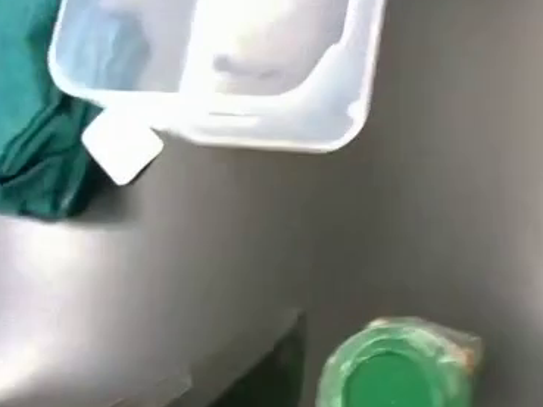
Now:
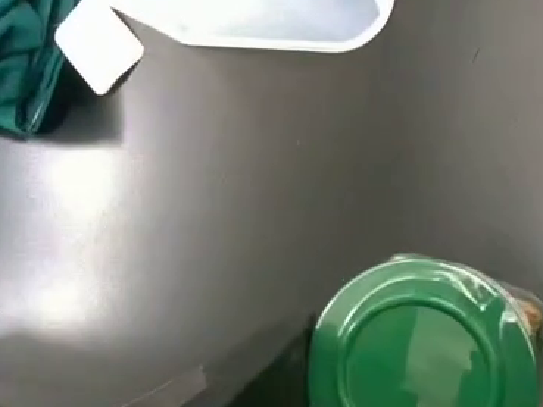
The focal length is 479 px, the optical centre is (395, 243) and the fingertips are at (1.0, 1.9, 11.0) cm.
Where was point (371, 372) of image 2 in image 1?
[367, 399]
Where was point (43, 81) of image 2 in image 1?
[72, 175]
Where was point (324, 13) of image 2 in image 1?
[312, 126]
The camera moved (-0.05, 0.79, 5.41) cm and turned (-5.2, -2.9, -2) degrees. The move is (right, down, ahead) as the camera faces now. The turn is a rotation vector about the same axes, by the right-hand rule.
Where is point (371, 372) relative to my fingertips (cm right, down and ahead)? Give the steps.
In image 1: (367, 399)
Lens distortion: small
Corrected for the turn = (367, 399) rotated by (5.2, 2.9, 2) degrees = (387, 351)
Parallax in y = 351 - 372 = -21 px
Pixels from centre = 351 - 243 = 108 px
Depth = (focal length * move down - pixels from centre * move ahead) / parallax = (479 * 0.79 - 108 * 5.41) / (-21) = (378.41 - 584.28) / (-21) = -205.87 / (-21) = 9.8 cm
Right of the camera = (x - centre x) * depth / focal length = (371 - 395) * 9.8 / 479 = -0.5 cm
Down from the camera = (y - centre y) * depth / focal length = (372 - 243) * 9.8 / 479 = 2.6 cm
From the fingertips = (right, down, depth) - fingertips = (-0.5, 2.6, 9.8) - (1.0, 1.9, 11.0) = (-1.5, 0.7, -1.2) cm
Is that point where the fingertips would close? yes
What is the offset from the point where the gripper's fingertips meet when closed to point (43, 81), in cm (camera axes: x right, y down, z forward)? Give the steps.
In image 1: (72, 175)
Lens distortion: small
Corrected for the turn = (72, 175) rotated by (5.2, 2.9, 2) degrees = (104, 122)
Parallax in x = 104 - 43 = 61 px
Pixels from centre = 104 - 395 = -291 px
Depth = (focal length * move right - pixels from centre * move ahead) / parallax = (479 * (-0.05) - (-291) * 5.41) / 61 = (-23.95 - (-1574.31)) / 61 = 1550.36 / 61 = 25.4 cm
Right of the camera: about -19.0 cm
Down from the camera: about -8.7 cm
From the fingertips = (right, down, depth) - fingertips = (-19.0, -8.7, 25.4) - (1.0, 1.9, 11.0) = (-20.0, -10.6, 14.4) cm
Is that point where the fingertips would close? no
